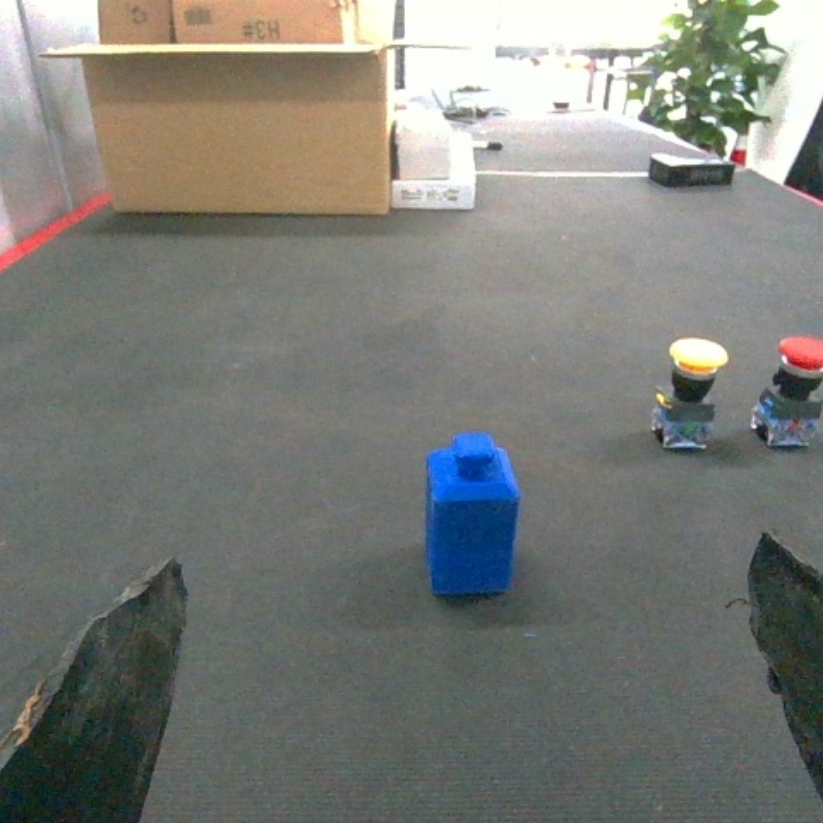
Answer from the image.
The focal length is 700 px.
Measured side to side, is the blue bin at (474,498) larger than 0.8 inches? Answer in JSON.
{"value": true}

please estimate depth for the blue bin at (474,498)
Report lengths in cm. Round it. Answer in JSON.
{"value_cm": 36}

